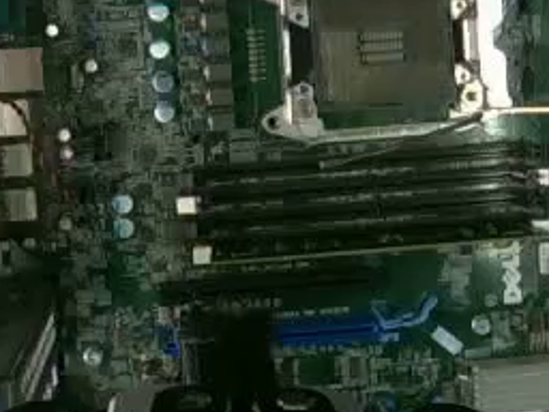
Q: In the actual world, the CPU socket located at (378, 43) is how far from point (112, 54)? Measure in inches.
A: 4.3 inches
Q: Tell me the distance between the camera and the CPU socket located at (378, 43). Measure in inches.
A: 13.8 inches
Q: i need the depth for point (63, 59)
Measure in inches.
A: 13.2 inches
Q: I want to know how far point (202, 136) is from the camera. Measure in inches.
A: 13.7 inches
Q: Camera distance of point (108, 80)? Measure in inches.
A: 13.4 inches
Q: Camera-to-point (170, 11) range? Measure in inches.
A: 13.3 inches
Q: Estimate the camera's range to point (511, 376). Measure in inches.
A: 14.9 inches
